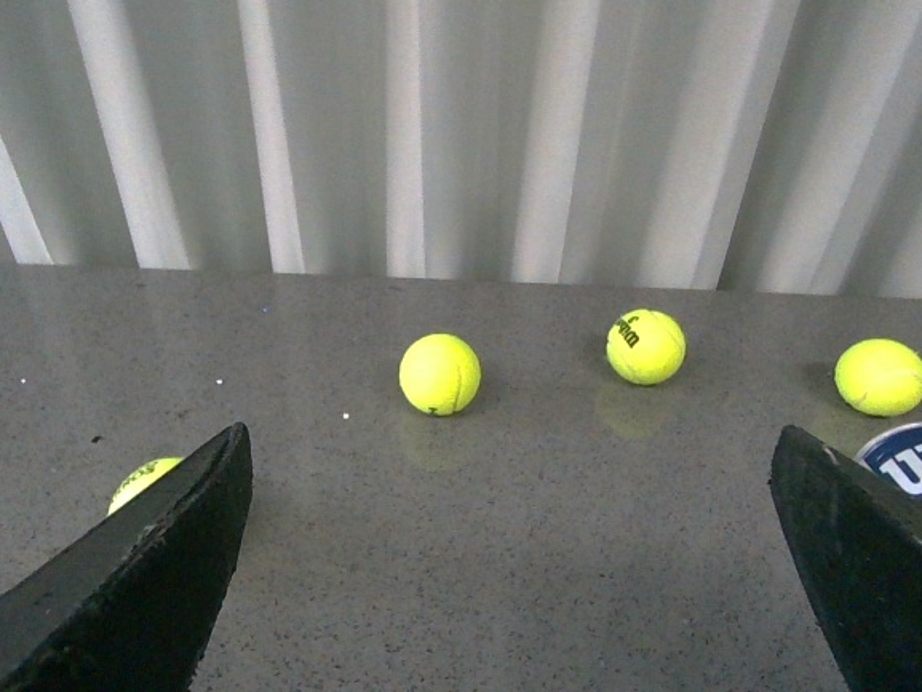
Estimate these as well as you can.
The gap between the jaw tips and the can located at 898,459 is about 0.311 meters.
